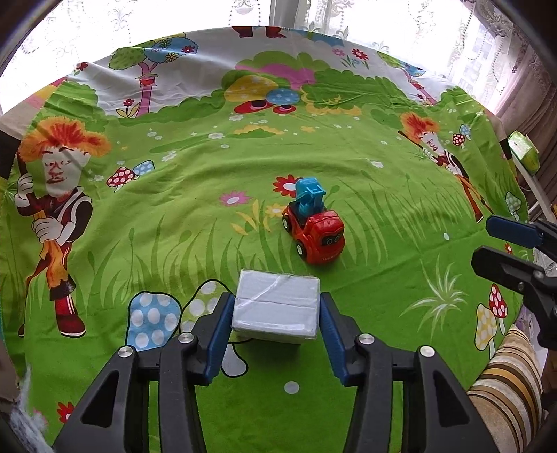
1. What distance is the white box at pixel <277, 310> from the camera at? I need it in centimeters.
The white box at pixel <277, 310> sits about 10.4 centimeters away.
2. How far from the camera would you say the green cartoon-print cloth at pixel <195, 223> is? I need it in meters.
Depth: 0.172 meters.
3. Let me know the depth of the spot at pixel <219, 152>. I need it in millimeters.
Looks like 222 millimeters.
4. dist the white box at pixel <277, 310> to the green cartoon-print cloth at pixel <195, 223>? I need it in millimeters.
About 108 millimeters apart.
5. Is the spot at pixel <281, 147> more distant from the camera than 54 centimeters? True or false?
False
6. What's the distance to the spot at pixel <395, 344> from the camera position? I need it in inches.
Somewhere near 5.3 inches.
